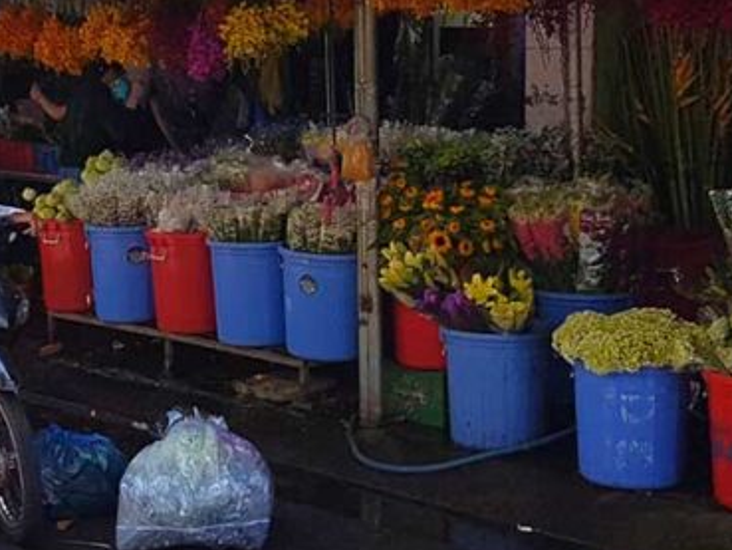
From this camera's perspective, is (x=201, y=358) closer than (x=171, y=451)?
No

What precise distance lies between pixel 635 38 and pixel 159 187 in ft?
8.36

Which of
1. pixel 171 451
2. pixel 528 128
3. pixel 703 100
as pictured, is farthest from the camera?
pixel 528 128

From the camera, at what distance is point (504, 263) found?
7.15m

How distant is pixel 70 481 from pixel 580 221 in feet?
7.71

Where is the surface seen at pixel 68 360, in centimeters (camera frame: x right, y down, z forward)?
(-169, 48, 959)

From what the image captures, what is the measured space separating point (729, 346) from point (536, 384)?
118 centimetres

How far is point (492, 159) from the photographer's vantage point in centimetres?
779

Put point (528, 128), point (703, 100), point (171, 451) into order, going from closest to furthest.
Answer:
point (171, 451), point (703, 100), point (528, 128)

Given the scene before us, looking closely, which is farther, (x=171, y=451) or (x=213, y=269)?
(x=213, y=269)

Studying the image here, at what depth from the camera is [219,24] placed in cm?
875

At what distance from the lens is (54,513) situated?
6612 mm

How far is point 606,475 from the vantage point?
22.2 feet

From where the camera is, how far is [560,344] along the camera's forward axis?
6632mm

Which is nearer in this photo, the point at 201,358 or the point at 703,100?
the point at 703,100

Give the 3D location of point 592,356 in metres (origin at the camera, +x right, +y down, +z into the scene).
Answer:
(0.87, 0.31, 6.54)

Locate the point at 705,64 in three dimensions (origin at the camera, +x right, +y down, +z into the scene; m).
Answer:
(1.55, -0.96, 7.67)

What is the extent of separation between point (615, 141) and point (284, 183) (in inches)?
64.0

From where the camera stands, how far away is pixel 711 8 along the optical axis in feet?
22.7

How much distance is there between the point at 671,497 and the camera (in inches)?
262

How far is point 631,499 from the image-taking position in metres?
6.65

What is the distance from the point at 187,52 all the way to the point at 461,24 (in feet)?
5.33

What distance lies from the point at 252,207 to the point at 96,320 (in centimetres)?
146
